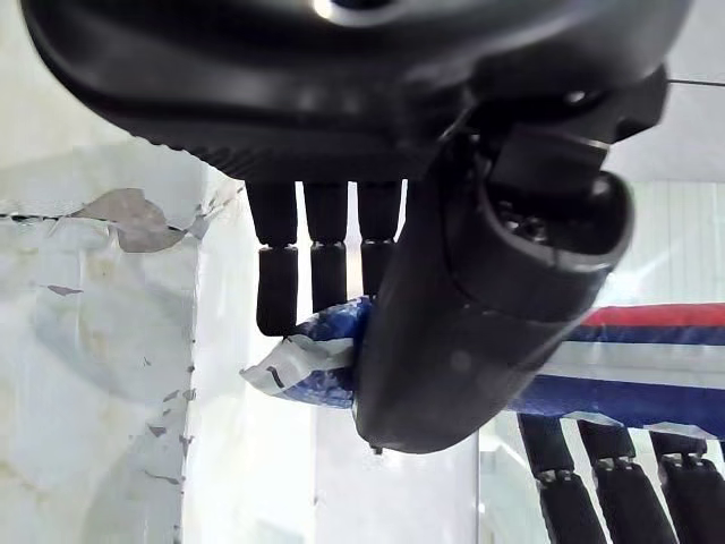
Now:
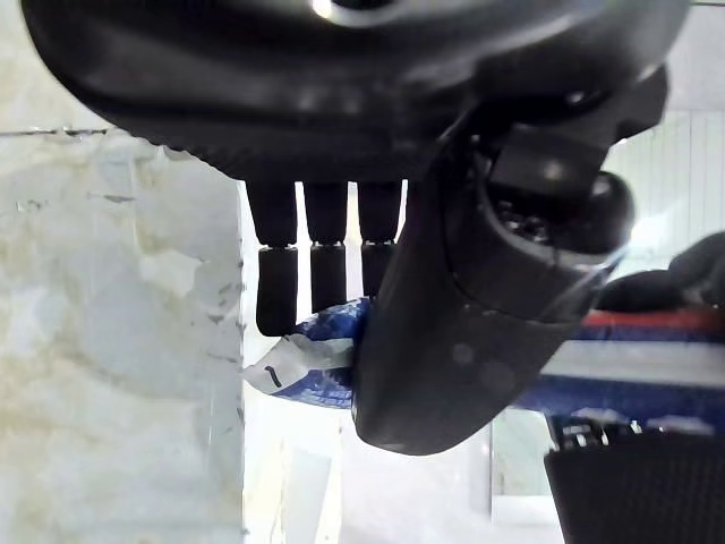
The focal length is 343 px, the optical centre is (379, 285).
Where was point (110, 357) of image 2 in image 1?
[35, 472]
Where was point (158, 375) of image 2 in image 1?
[86, 495]
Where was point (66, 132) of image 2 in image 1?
[12, 218]
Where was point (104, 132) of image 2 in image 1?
[54, 220]
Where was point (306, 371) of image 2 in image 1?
moved
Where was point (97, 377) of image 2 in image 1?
[20, 494]
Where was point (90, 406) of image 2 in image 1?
[11, 525]
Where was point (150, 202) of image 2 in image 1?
[96, 297]
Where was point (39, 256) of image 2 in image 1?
out of view
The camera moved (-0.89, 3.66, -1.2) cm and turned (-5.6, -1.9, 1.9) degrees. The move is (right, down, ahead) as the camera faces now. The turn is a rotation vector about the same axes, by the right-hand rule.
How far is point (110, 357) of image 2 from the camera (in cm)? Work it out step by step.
In image 1: (35, 472)
Lens distortion: small
Corrected for the turn = (35, 472) rotated by (5.6, 1.9, -1.9) degrees = (78, 436)
Disparity in y = 436 - 357 = 79 px
Pixels from centre = 436 - 285 = 151 px
Depth = (focal length × move down - pixels from centre × move ahead) / disparity = (343 × 3.66 - 151 × (-1.2)) / 79 = (1255.38 - (-181.2)) / 79 = 1436.58 / 79 = 18.2 cm
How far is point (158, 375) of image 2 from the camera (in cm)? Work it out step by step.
In image 1: (86, 495)
Lens distortion: small
Corrected for the turn = (86, 495) rotated by (5.6, 1.9, -1.9) degrees = (126, 455)
Disparity in y = 455 - 375 = 80 px
Pixels from centre = 455 - 285 = 170 px
Depth = (focal length × move down - pixels from centre × move ahead) / disparity = (343 × 3.66 - 170 × (-1.2)) / 80 = (1255.38 - (-204)) / 80 = 1459.38 / 80 = 18.2 cm
